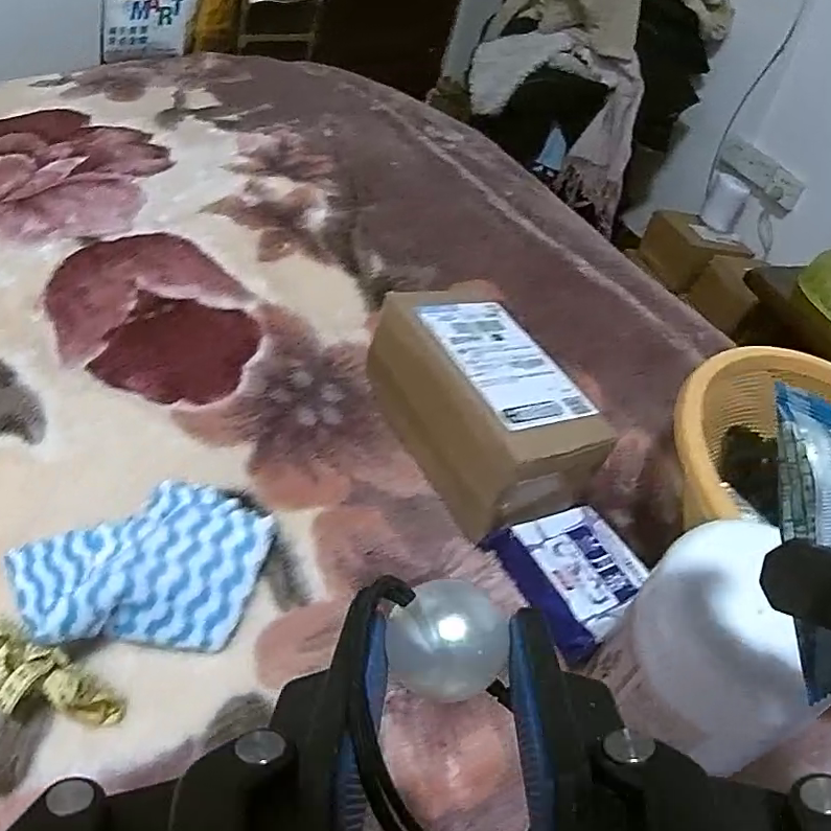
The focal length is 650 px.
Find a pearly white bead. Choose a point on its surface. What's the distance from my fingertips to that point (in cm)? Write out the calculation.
Where the fingertips would meet: pixel (453, 635), depth ≈ 13.1 cm
Pearly white bead: pixel (444, 642), depth ≈ 10.8 cm
Ahead = object depth − fingertip depth = 10.8 − 13.1 = -2.3 cm
Right of the fingertips ≈ -0.2 cm
Down from the fingertips ≈ -0.5 cm
Distance = √(ahead² + right² + down²) = √((-2.3)² + (-0.2)² + (-0.5)²) = 2.4 cm
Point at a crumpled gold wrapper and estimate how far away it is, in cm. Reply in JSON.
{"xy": [45, 684], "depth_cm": 25.3}
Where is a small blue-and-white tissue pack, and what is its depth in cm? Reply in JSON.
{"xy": [578, 569], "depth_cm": 38.3}
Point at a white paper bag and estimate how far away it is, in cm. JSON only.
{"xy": [149, 4], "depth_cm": 114.1}
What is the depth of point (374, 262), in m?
0.571
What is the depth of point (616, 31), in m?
1.276
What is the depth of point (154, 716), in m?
0.282
